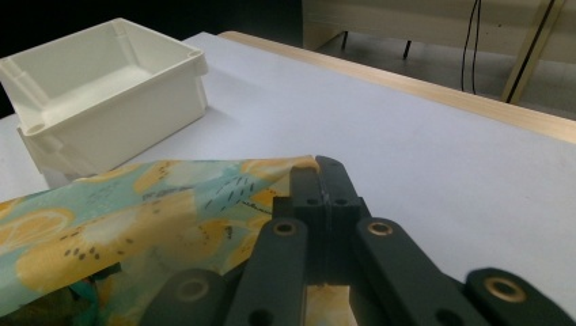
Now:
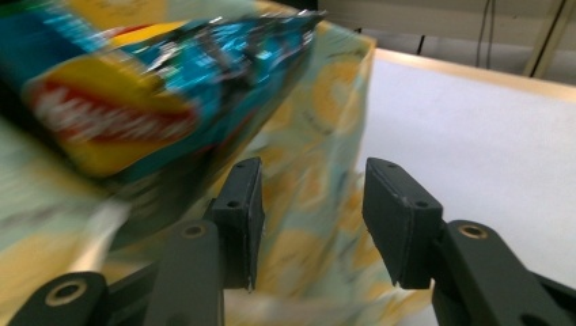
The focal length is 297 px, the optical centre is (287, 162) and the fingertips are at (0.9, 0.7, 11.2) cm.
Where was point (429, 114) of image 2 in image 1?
[408, 149]
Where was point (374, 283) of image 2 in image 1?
out of view
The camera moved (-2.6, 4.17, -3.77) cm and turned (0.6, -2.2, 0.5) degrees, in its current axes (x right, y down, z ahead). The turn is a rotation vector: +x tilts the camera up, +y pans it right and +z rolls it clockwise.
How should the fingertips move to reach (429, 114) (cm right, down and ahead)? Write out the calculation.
Match in image 1: (408, 149)
Lens distortion: small
Without the rotation = (408, 149) rotated by (-0.6, 2.2, -0.5) degrees = (421, 151)
Disparity in y = 151 - 114 = 37 px
Pixels from centre = 151 - 162 = -11 px
Depth = (focal length × move down - pixels from centre × move ahead) / disparity = (297 × 4.17 - (-11) × (-3.77)) / 37 = (1238.49 - 41.47) / 37 = 1197.02 / 37 = 32.4 cm
Right of the camera ≈ 15.7 cm
Down from the camera ≈ -5.3 cm
Offset = (right, down, depth) - fingertips = (15.7, -5.3, 32.4) - (0.9, 0.7, 11.2) = (14.8, -6.0, 21.2) cm
Is that point where the fingertips would close? no
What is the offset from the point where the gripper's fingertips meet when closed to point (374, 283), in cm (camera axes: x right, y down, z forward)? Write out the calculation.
Match in image 1: out of view, so can't triangulate
Estimated depth ≈ 18.6 cm
Right of the camera = (x - centre x) × depth / focal length = (374 - 287) × 18.6 / 297 = 5.4 cm
Down from the camera = (y - centre y) × depth / focal length = (283 - 162) × 18.6 / 297 = 7.6 cm
Offset = (right, down, depth) - fingertips = (5.4, 7.6, 18.6) - (0.9, 0.7, 11.2) = (4.5, 6.9, 7.4) cm
Is that point where the fingertips would close? no
